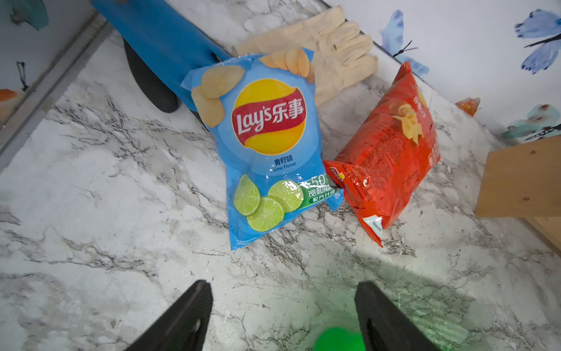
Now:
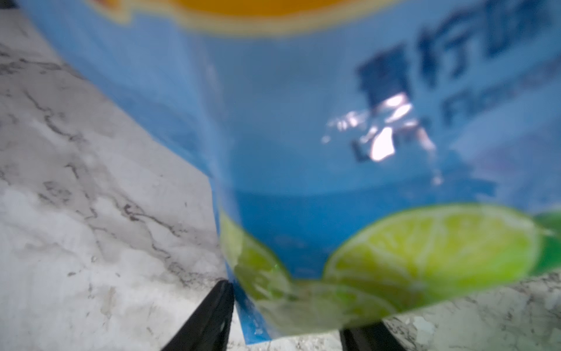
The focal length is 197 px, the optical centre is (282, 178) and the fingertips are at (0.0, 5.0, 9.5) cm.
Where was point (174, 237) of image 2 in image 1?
[209, 202]
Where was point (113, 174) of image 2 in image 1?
[189, 174]
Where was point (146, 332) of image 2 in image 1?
[187, 243]
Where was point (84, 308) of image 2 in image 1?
[162, 228]
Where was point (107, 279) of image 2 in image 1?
[176, 216]
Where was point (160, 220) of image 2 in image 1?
[204, 195]
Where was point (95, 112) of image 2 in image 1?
[189, 150]
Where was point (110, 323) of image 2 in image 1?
[172, 237]
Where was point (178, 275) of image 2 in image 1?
[207, 219]
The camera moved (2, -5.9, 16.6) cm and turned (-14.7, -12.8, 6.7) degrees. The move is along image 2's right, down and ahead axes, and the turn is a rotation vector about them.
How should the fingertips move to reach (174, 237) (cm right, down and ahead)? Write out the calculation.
Match in image 1: (209, 202)
Lens distortion: small
Corrected for the turn = (209, 202) rotated by (14.7, 12.8, -6.7) degrees = (256, 157)
Parallax in x = 256 − 174 = 82 px
Pixels from centre = 256 − 282 = -26 px
Depth = (focal length × move right − pixels from centre × move ahead) / parallax = (197 × 2 − (-26) × 16.6) / 82 = (394 − (-431.6)) / 82 = 825.6 / 82 = 10.1 cm
Right of the camera ≈ -5.6 cm
Down from the camera ≈ 2.8 cm
From the fingertips = (right, down, depth) − fingertips = (-5.6, 2.8, 10.1) − (0.0, 5.0, 9.5) = (-5.6, -2.2, 0.6) cm
Between the fingers? no
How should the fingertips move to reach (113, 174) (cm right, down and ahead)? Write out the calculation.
Match in image 1: (189, 174)
Lens distortion: small
Corrected for the turn = (189, 174) rotated by (14.7, 12.8, -6.7) degrees = (234, 132)
Parallax in x = 234 − 113 = 121 px
Pixels from centre = 234 − 282 = -48 px
Depth = (focal length × move right − pixels from centre × move ahead) / parallax = (197 × 2 − (-48) × 16.6) / 121 = (394 − (-796.8)) / 121 = 1190.8 / 121 = 9.8 cm
Right of the camera = (x − centre x) × depth / focal length = (113 − 282) × 9.8 / 197 = -8.4 cm
Down from the camera = (y − centre y) × depth / focal length = (174 − 178) × 9.8 / 197 = -0.2 cm
From the fingertips = (right, down, depth) − fingertips = (-8.4, -0.2, 9.8) − (0.0, 5.0, 9.5) = (-8.4, -5.2, 0.3) cm
Between the fingers? no
